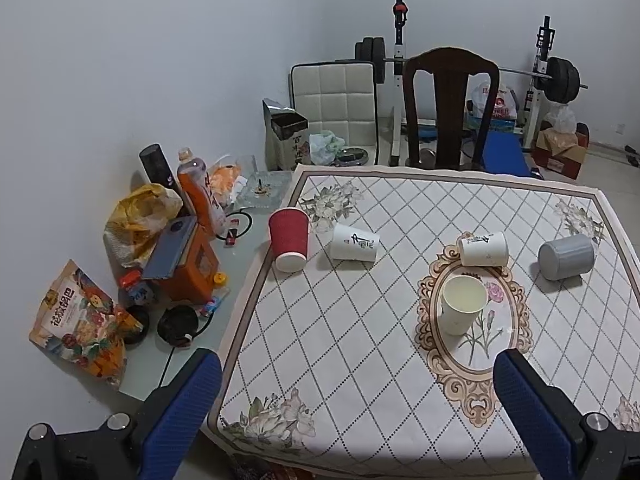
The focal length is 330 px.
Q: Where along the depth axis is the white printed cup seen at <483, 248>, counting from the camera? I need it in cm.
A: 60.1
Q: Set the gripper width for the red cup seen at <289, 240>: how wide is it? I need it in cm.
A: 7.5
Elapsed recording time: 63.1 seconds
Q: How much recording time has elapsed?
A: 63.1 seconds
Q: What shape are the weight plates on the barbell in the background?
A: Round discs
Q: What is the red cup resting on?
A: The cloth-covered table
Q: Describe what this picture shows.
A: Several cups stand or lie on a table with a patterned cloth, with a cluttered side table to the left and chairs and a barbell behind.
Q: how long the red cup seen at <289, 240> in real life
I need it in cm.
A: 13.6
